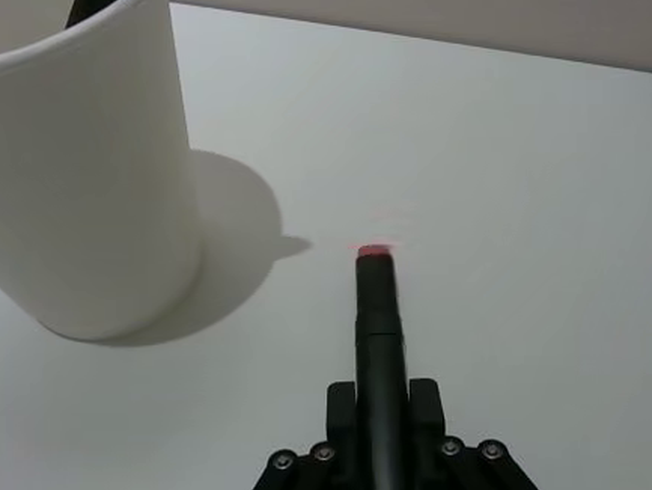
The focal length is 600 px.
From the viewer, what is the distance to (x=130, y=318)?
19.9 cm

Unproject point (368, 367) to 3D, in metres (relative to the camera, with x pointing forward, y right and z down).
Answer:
(0.169, 0.012, 0.034)

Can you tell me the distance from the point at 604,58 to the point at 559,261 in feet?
0.431

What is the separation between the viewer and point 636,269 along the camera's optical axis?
216 millimetres

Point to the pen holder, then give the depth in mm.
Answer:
(41, 165), 132 mm

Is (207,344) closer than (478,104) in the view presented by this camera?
Yes

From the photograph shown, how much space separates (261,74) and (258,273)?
0.371 feet

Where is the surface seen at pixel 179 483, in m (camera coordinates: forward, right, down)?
(0.178, -0.042, 0.069)

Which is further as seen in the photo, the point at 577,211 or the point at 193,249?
the point at 577,211

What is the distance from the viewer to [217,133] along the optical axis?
0.264m

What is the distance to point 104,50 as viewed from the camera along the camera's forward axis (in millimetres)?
122

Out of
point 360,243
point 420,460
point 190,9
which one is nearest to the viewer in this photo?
point 420,460

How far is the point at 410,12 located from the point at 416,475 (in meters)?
0.231

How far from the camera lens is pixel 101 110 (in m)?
0.132

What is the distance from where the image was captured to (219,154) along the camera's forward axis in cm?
25.7

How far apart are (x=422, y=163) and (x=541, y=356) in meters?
0.096

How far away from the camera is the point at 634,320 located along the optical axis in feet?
0.668

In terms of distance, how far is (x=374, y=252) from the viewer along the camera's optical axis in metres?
0.216
